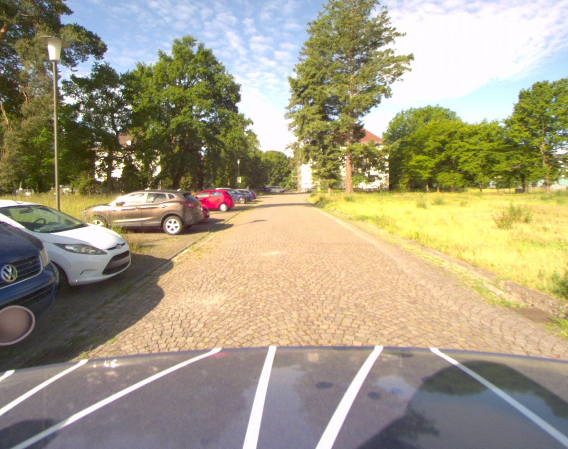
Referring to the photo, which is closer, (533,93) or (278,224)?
(278,224)

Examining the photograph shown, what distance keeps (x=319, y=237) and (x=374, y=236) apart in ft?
6.56

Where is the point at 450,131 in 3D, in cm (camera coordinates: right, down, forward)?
(2334, -1312, 4389)

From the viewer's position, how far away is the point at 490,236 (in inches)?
392

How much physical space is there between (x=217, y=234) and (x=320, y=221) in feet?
17.7

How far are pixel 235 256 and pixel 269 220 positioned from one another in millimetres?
7966

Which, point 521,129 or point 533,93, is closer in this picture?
point 521,129

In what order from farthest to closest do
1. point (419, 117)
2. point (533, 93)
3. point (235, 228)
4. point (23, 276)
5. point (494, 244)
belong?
1. point (419, 117)
2. point (533, 93)
3. point (235, 228)
4. point (494, 244)
5. point (23, 276)

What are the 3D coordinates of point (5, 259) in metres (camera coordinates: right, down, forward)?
(-2.86, 0.36, 3.17)

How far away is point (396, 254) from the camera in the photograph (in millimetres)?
8280

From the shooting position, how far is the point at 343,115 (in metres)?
39.3

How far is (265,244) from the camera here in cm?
930

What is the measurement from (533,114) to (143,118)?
42.4m

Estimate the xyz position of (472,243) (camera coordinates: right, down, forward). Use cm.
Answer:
(507, 48, 881)

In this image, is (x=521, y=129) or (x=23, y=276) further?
(x=521, y=129)

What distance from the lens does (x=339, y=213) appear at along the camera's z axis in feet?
61.5

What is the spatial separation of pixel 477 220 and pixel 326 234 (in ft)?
24.8

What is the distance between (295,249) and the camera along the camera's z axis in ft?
28.2

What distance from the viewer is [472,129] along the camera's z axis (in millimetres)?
41337

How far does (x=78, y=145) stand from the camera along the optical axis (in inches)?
1470

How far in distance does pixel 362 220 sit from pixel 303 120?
105 feet

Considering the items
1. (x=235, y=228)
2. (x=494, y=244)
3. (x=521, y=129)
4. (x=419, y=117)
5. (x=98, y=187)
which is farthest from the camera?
(x=419, y=117)

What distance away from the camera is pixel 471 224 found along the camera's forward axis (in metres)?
13.2
